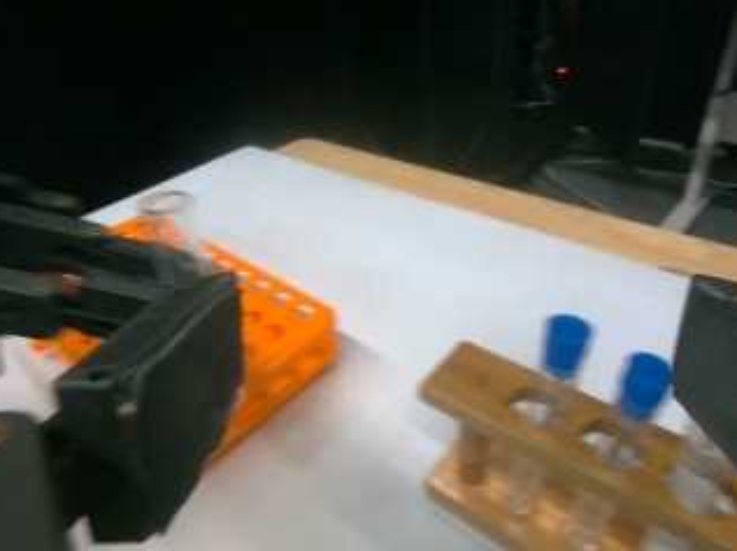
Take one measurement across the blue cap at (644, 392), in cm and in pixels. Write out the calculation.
Actual size ~ 2.2 cm
Opposite edges: (637, 420), (653, 357)
Apparent size = sqrt((653 - 637)**2 + (420 - 357)**2) = 65 px
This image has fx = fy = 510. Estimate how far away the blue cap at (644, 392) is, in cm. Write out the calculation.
Distance from the camera = focal length * actual size / apparent size = 510 * 2.2 / 65 = 17.3 cm
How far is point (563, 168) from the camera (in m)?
2.009
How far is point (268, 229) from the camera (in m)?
0.504
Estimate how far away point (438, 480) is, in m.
0.253
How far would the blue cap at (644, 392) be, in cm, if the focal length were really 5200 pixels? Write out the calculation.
Distance from the camera = focal length * actual size / apparent size = 5200 * 2.2 / 65 = 176.0 cm
